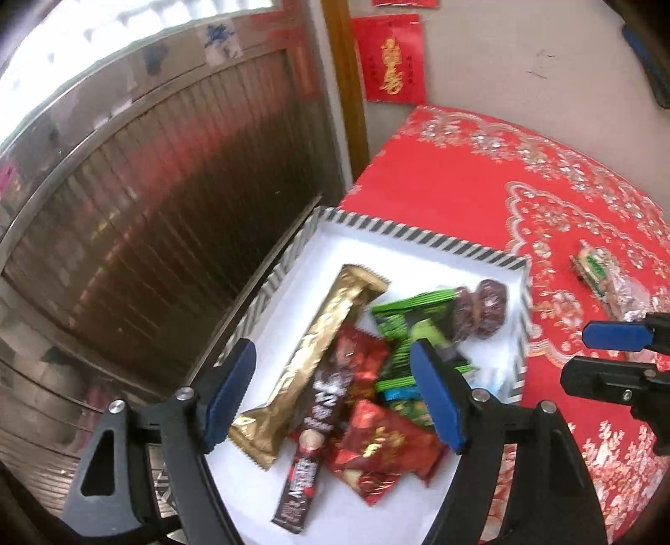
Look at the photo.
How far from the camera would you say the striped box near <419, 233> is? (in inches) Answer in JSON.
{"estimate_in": 9.1}
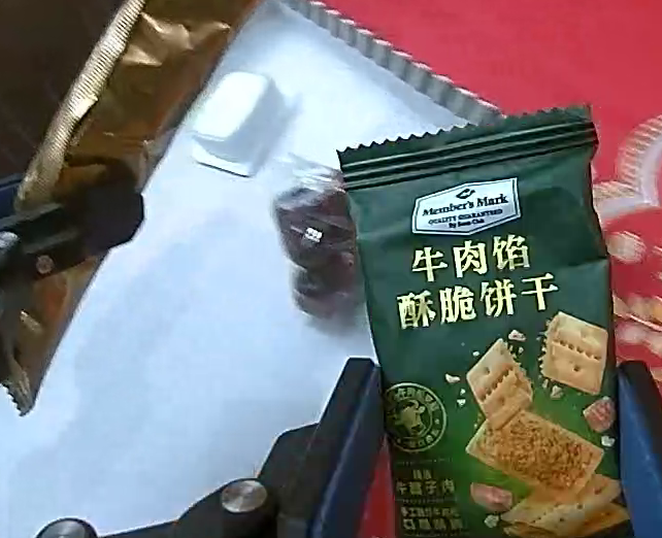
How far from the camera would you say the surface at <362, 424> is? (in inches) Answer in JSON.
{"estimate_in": 4.1}
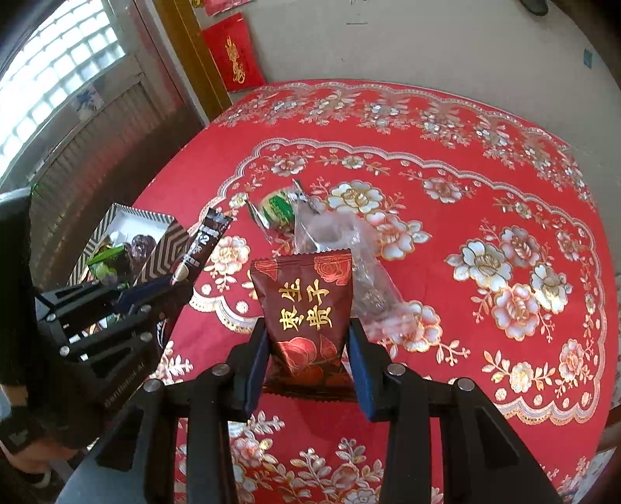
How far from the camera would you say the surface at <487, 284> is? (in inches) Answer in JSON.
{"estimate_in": 7.0}
